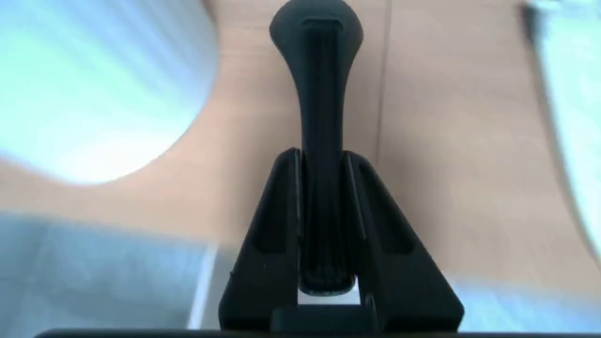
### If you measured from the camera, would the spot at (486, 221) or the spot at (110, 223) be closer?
the spot at (486, 221)

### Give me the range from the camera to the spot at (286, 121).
about 23.5 centimeters

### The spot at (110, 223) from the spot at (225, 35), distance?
about 18.5 centimeters

